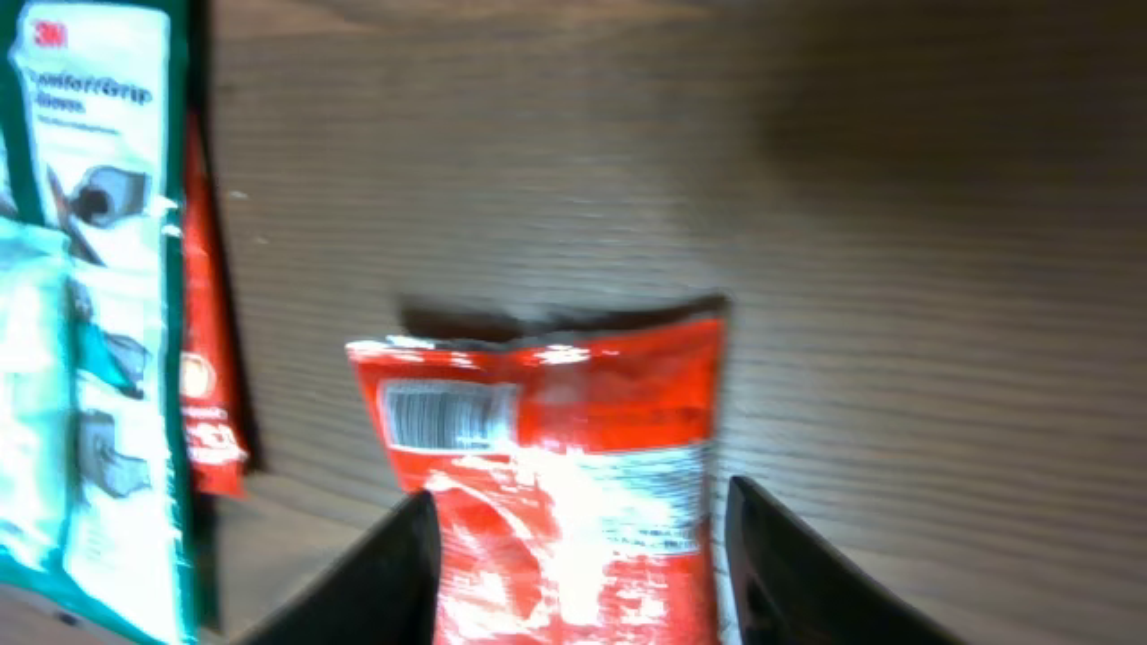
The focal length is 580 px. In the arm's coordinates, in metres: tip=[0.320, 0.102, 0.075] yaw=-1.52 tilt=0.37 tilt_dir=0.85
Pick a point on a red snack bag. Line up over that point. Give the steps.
Red snack bag: pixel (551, 432)
Going straight down, the gripper lands at: (631, 415)
Error right in the picture ≈ -0.021 m
Error up in the picture ≈ -0.006 m
Picture right, in the arm's axes = (cos(yaw), sin(yaw)) = (cos(-1.52), sin(-1.52)) = (0.051, -0.999)
Picture up, in the arm's axes = (-sin(yaw), cos(yaw)) = (0.999, 0.051)
Move = error right × picture right + error up × picture up = -0.021 × (0.051, -0.999) + (-0.006) × (0.999, 0.051) = (-0.007, 0.021) m
Target = tip + move = (0.320, 0.102) + (-0.007, 0.021) = (0.313, 0.123) m
Distance to move = √((-0.007)² + 0.021²) = 0.022 m
Lined up already (within 0.02 m)? 0.022 ≥ 0.02, so no
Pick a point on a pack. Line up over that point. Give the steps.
Pack: pixel (94, 72)
Going straight down, the gripper lands at: (631, 415)
Error right in the picture ≈ -0.182 m
Error up in the picture ≈ 0.098 m
Picture right, in the arm's axes = (cos(yaw), sin(yaw)) = (cos(-1.52), sin(-1.52)) = (0.051, -0.999)
Picture up, in the arm's axes = (-sin(yaw), cos(yaw)) = (0.999, 0.051)
Move = error right × picture right + error up × picture up = -0.182 × (0.051, -0.999) + 0.098 × (0.999, 0.051) = (0.089, 0.187) m
Target = tip + move = (0.320, 0.102) + (0.089, 0.187) = (0.409, 0.289) m
Distance to move = √(0.089² + 0.187²) = 0.207 m
Lined up already (within 0.02 m)? 0.207 ≥ 0.02, so no
